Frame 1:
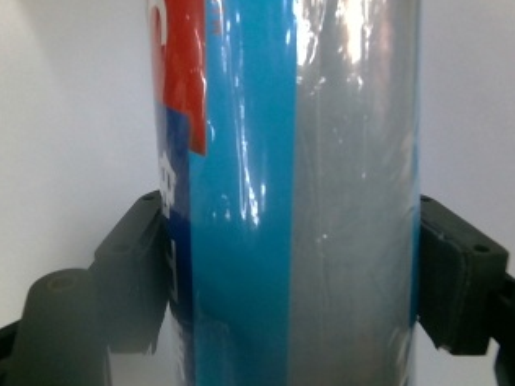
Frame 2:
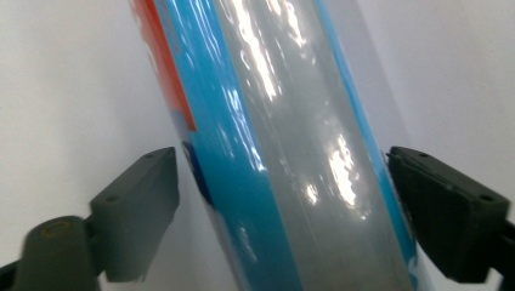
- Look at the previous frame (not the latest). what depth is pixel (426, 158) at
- I'd estimate 0.183m.
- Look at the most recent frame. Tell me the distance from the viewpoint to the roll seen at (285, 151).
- Roughly 0.066m from the viewpoint.
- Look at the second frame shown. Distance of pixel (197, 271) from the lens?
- 0.120m from the camera.
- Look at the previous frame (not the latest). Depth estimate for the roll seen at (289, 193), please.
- The camera is 0.067m from the roll seen at (289, 193).
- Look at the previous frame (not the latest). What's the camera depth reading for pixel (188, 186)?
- Maybe 0.069m.
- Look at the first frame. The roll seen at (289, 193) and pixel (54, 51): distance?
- Best guess: 0.208m.
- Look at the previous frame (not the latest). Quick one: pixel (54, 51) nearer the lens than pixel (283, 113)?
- No.
